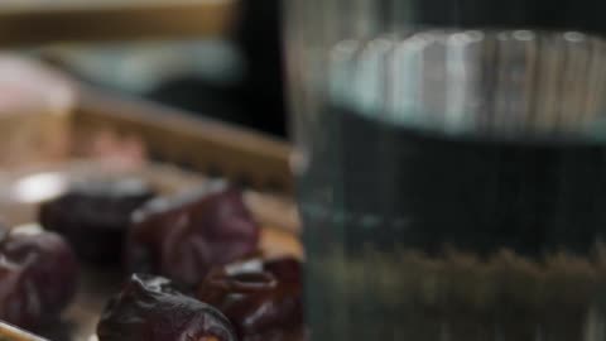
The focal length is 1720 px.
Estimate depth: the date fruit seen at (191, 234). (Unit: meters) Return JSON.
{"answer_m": 0.436}
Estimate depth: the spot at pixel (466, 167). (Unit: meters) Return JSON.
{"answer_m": 0.373}
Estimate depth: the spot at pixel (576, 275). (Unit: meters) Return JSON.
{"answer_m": 0.361}
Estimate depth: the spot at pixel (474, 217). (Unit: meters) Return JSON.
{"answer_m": 0.363}
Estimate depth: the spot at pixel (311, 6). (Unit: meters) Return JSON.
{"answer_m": 0.367}
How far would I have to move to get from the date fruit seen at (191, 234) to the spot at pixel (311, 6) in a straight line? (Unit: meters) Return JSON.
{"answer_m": 0.091}
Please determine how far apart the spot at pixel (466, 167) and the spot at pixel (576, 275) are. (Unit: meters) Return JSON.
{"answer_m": 0.034}
